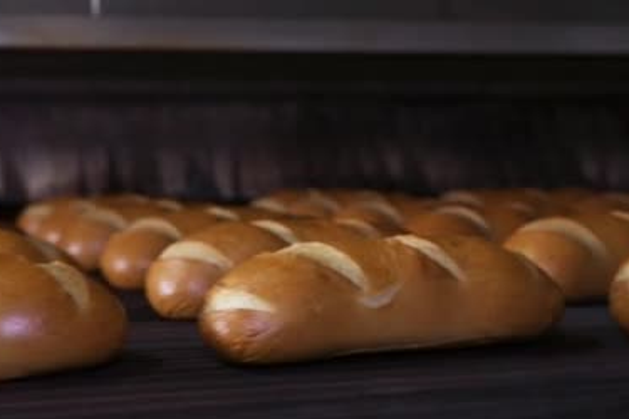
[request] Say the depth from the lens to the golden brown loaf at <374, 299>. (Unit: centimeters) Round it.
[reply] 125
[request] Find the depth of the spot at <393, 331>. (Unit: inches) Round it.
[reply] 49
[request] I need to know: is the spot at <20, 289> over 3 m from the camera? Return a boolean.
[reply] False
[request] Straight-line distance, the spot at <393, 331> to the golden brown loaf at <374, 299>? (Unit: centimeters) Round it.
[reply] 3
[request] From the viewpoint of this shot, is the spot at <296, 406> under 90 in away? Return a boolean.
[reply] True
